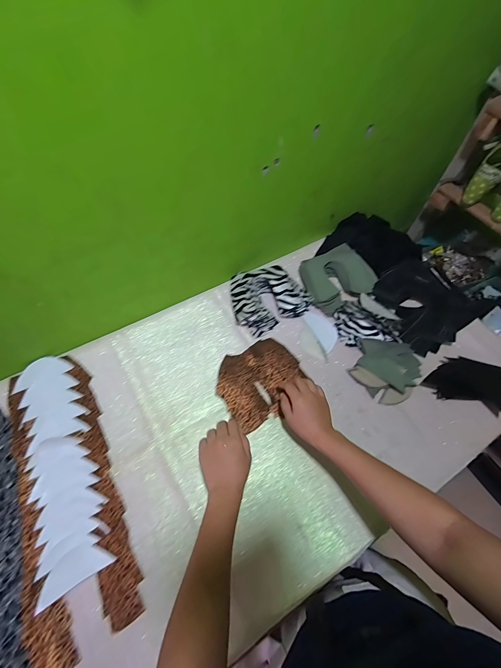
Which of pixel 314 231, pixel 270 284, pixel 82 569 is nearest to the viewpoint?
pixel 82 569

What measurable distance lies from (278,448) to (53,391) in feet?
1.495

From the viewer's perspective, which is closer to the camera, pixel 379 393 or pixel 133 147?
pixel 133 147

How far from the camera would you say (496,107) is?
64.8cm

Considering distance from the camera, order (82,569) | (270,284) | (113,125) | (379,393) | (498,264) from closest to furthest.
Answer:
(113,125)
(82,569)
(379,393)
(270,284)
(498,264)

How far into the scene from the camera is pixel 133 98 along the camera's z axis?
1.282 ft

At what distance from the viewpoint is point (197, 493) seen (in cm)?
51.4

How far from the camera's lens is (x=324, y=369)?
645mm

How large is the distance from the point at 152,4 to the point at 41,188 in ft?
0.850

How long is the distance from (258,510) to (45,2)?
0.711 meters

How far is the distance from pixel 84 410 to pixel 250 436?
0.326 m

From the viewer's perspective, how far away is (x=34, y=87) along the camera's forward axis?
34.7 centimetres

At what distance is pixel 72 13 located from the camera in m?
0.315

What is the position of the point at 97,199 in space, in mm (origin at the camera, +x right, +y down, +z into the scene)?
(-241, -212, 461)

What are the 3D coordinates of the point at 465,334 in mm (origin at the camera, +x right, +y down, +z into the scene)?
(503, 2, 688)

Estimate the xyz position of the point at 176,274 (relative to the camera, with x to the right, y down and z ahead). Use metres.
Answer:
(-0.169, -0.135, 0.672)

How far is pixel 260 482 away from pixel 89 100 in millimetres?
625

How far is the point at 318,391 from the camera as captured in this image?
1.755 feet

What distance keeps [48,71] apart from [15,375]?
527 millimetres

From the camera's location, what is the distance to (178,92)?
405mm

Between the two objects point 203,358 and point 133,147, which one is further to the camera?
point 203,358

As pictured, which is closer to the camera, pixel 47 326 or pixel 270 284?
pixel 47 326

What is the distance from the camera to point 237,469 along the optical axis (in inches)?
17.60
